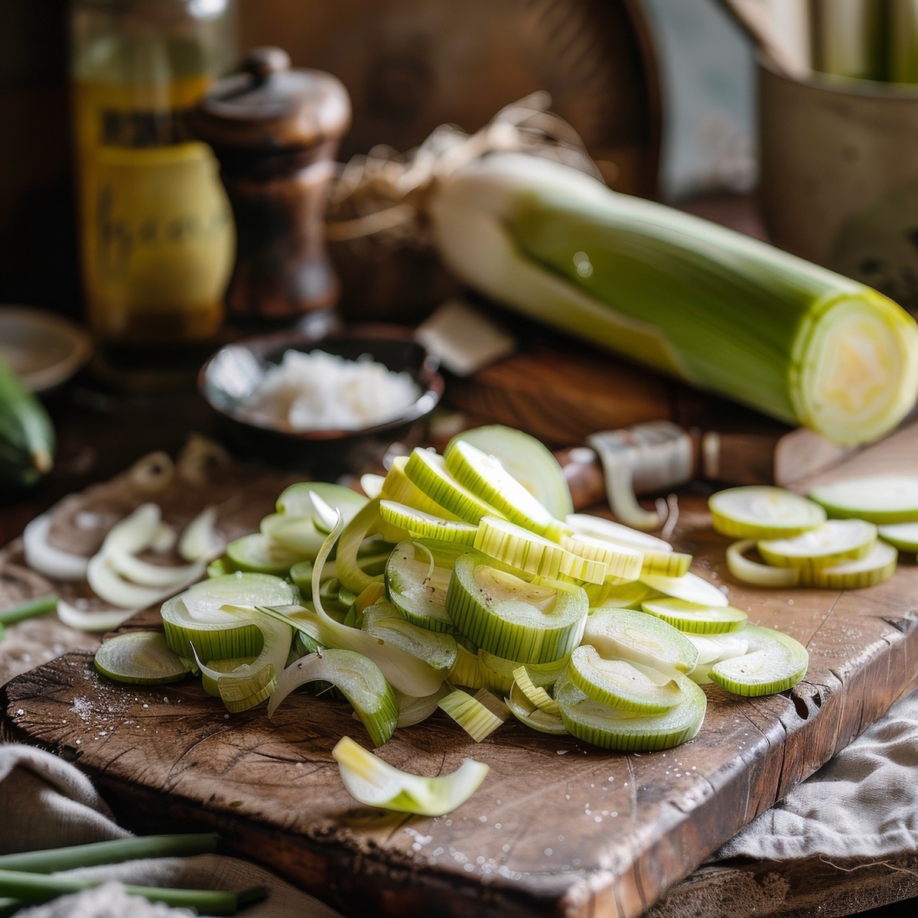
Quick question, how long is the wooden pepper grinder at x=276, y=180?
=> 108 millimeters
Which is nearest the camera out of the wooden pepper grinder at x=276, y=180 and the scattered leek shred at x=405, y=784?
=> the scattered leek shred
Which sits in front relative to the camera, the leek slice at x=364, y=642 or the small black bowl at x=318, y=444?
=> the leek slice
